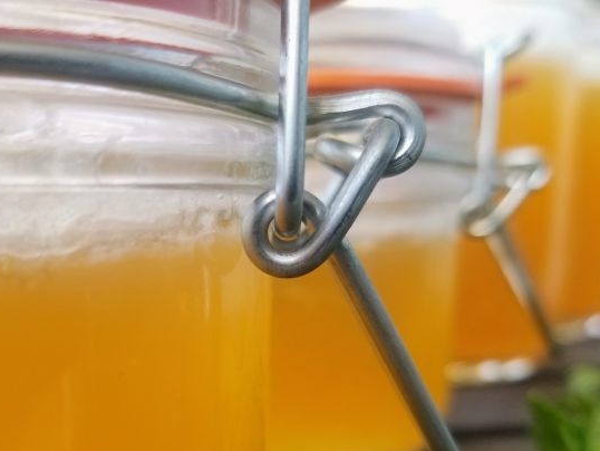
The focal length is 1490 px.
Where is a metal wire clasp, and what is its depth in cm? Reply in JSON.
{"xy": [504, 188], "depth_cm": 31.1}
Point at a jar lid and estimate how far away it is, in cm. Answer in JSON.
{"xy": [392, 80], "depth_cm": 24.9}
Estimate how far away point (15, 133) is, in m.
0.19
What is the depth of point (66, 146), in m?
0.19
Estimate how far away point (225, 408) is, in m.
0.21
